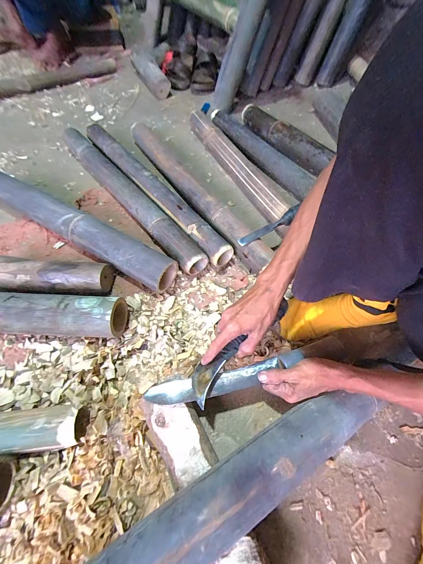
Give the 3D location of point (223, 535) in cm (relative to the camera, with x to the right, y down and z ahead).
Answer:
(1.3, 27.3, 26.1)

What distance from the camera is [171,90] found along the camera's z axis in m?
0.916

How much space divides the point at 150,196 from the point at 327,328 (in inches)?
19.93

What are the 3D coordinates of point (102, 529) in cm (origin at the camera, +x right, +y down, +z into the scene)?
(-14.5, 32.8, 32.0)

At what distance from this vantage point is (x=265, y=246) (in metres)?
0.526

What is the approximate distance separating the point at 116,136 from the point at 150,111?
0.154m

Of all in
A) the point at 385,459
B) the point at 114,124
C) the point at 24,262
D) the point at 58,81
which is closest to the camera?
the point at 385,459

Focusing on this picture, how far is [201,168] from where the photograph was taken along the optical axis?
73.4 cm

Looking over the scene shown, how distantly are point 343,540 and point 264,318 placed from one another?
0.333m

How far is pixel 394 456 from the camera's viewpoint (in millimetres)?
394

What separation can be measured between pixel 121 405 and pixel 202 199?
0.474m

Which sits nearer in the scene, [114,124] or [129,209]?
[129,209]

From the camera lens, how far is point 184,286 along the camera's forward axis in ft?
1.753

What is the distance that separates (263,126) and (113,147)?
456mm

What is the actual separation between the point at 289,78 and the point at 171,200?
75.5 cm

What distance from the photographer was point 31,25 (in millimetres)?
1171

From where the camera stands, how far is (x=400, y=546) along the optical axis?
33.9 cm

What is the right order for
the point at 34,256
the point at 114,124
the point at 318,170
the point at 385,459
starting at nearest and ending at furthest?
1. the point at 385,459
2. the point at 34,256
3. the point at 318,170
4. the point at 114,124

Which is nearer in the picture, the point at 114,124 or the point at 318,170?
the point at 318,170

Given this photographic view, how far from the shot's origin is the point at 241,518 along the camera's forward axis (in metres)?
0.269

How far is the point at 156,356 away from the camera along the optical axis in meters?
0.462

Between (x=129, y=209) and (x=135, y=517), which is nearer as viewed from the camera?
(x=135, y=517)

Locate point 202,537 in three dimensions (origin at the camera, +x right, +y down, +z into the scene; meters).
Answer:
(-0.009, 0.268, 0.253)
